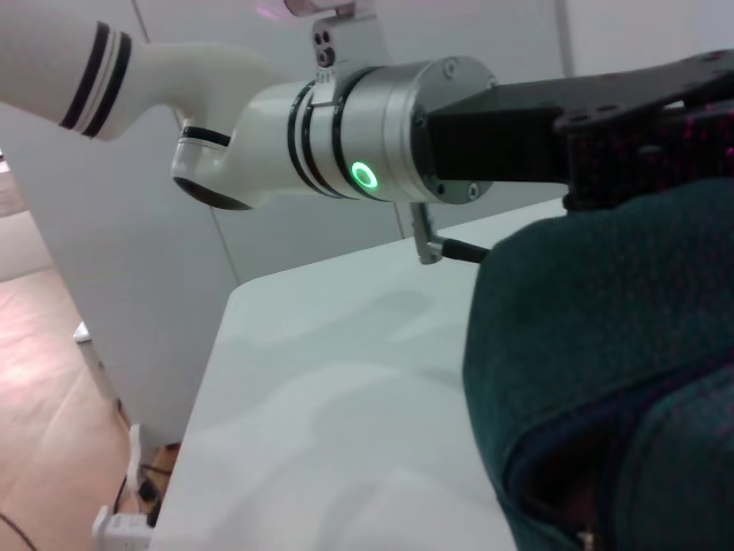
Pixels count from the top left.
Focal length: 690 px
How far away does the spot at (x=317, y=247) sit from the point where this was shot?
1400mm

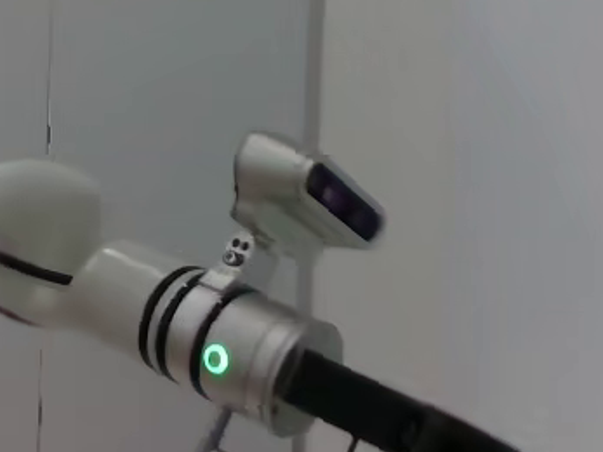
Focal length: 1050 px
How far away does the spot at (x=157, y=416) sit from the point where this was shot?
1450mm

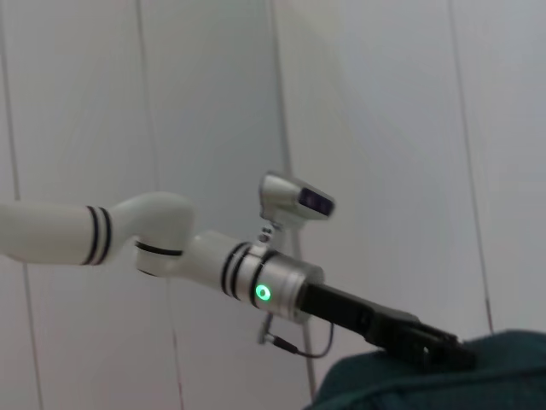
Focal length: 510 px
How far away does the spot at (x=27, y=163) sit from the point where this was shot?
1334mm

